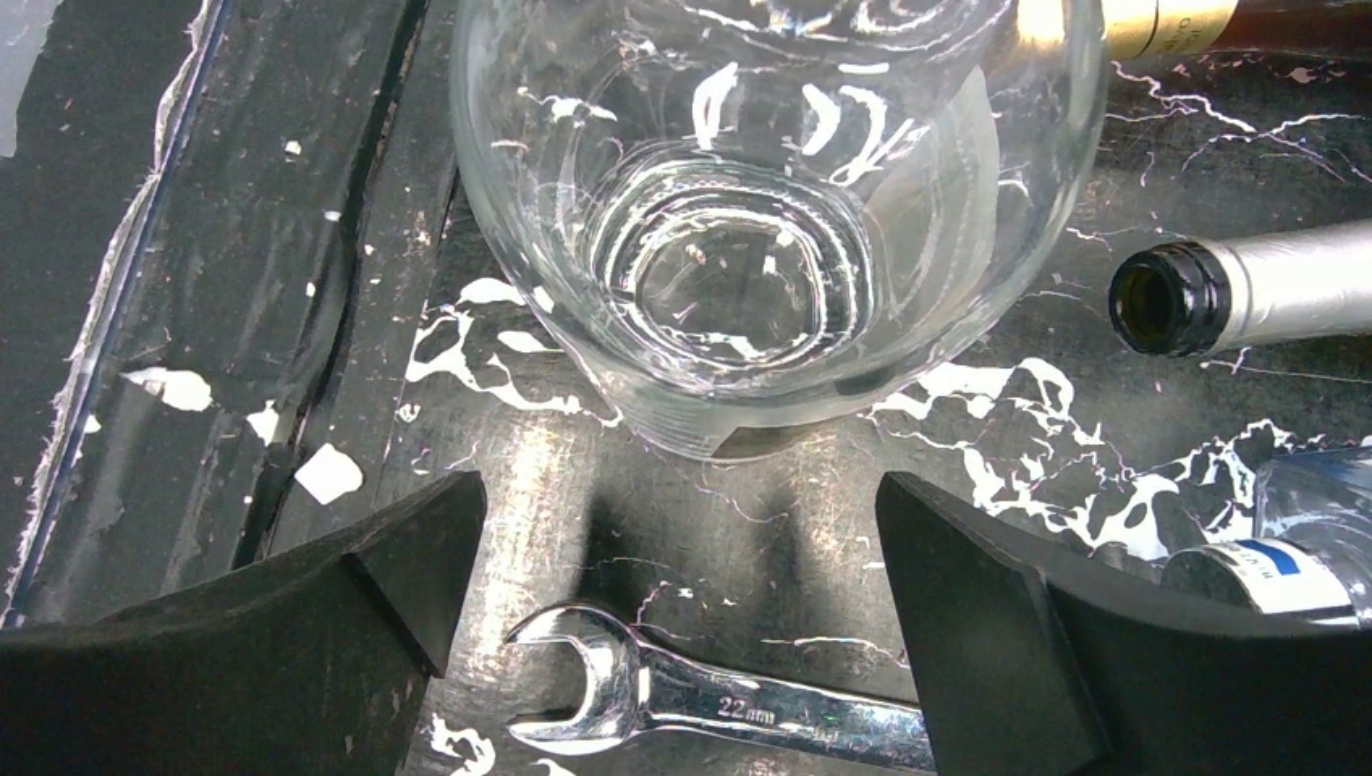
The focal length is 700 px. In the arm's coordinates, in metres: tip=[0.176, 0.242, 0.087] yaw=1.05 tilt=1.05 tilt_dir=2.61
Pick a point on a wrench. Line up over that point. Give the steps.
Wrench: pixel (654, 691)
Going straight down, the gripper lands at: (675, 497)
Offset right in the image ≈ -0.007 m
Offset up in the image ≈ -0.057 m
Image right, in the arm's axes = (cos(yaw), sin(yaw)) = (cos(1.05), sin(1.05)) = (0.498, 0.867)
Image up, in the arm's axes = (-sin(yaw), cos(yaw)) = (-0.867, 0.498)
Move = offset right × image right + offset up × image up = -0.007 × (0.498, 0.867) + (-0.057) × (-0.867, 0.498) = (0.046, -0.034) m
New position = tip + move = (0.176, 0.242) + (0.046, -0.034) = (0.222, 0.208) m
Distance to move = √(0.046² + (-0.034)²) = 0.057 m
Lined up before the move (within 0.02 m)? 0.057 ≥ 0.02, so no
